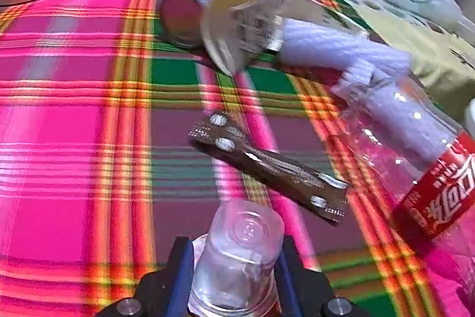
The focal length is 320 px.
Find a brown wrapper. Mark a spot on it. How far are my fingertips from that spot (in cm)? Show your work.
Where the fingertips would meet: pixel (231, 246), depth ~ 13.1 cm
Brown wrapper: pixel (217, 136), depth ~ 17.8 cm
Forward = object depth - fingertip depth = 17.8 - 13.1 = 4.7 cm
Right of the fingertips ~ -0.8 cm
Down from the fingertips ~ -5.0 cm
Straight-line distance = sqrt(forward**2 + right**2 + down**2) = sqrt(4.7**2 + (-0.8)**2 + (-5.0)**2) = 6.9 cm
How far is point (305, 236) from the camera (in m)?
0.156
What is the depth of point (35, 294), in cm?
10.6
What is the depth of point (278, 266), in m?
0.100
